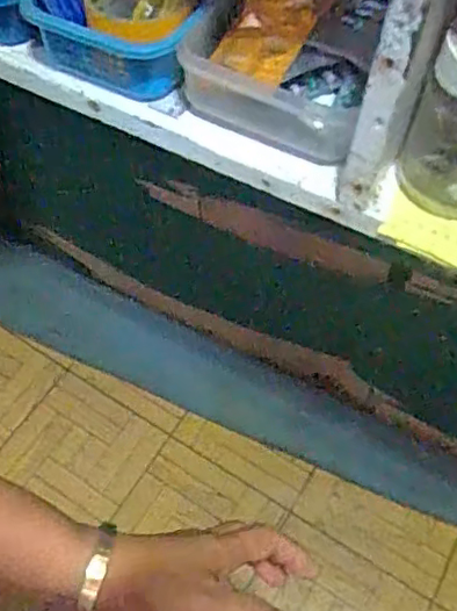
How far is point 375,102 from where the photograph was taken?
0.392 meters

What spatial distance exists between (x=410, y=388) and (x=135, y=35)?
2.448 ft

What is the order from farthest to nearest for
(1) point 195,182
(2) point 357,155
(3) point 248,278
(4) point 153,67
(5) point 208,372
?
1. (5) point 208,372
2. (3) point 248,278
3. (1) point 195,182
4. (4) point 153,67
5. (2) point 357,155

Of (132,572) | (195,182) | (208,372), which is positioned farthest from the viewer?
(208,372)

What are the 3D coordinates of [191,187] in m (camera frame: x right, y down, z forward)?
(-0.051, -0.158, 0.925)

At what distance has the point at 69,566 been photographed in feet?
1.083

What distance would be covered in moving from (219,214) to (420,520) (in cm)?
52.7

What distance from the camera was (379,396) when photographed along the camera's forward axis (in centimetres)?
107.9

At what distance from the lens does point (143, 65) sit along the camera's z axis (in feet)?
1.565

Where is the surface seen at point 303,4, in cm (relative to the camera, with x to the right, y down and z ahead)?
(5.1, -21.0, 49.3)

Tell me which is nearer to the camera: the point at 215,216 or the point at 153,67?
the point at 153,67

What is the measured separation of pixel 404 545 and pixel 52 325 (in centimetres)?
67.8

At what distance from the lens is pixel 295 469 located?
101.3 cm

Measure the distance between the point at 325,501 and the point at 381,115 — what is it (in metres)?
0.707

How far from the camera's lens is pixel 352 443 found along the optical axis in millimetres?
1105

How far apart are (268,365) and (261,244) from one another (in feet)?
0.720

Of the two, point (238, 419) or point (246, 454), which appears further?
point (238, 419)

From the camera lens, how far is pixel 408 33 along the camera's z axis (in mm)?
355

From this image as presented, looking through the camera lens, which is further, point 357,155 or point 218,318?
point 218,318

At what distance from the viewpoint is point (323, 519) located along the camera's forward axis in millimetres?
975

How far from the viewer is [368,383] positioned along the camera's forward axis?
1.080 m

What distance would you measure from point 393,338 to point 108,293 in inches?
18.43

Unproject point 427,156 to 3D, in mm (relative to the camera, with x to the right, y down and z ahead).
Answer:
(122, -92, 440)
